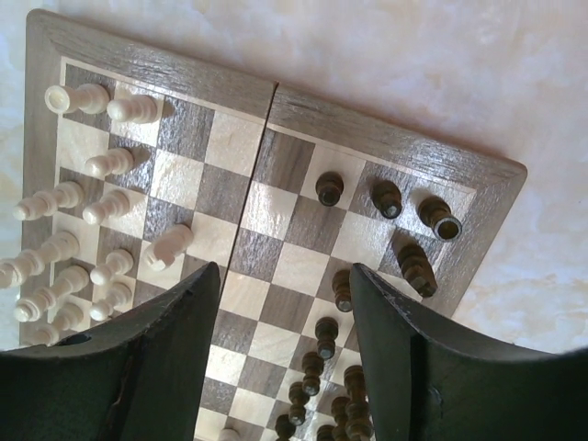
**Which sideways direction is toward the dark brown pawn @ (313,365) for the gripper, left or right?**
right

**With respect to the board @ (231,160), what is the relative position of the dark brown pawn @ (313,365) along the camera's left/right, up/down and forward/back axes?**
49mm right, 130mm down, 32mm forward

